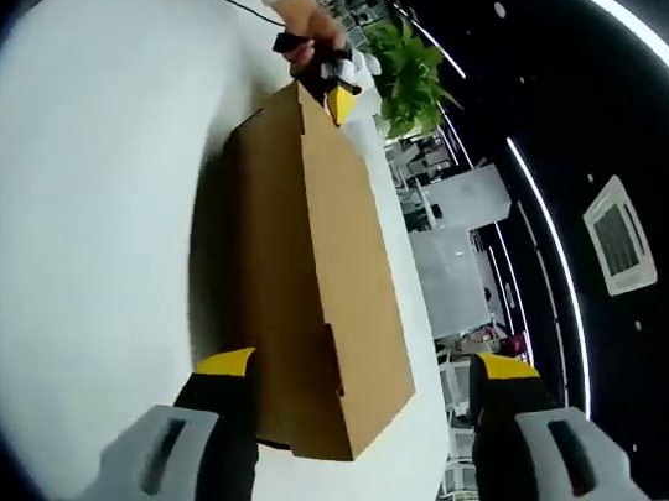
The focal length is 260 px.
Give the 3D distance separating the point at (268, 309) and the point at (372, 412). approx 3.7 inches
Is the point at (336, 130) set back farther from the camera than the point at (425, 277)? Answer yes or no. No.
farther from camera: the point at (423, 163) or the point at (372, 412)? The point at (423, 163) is farther.
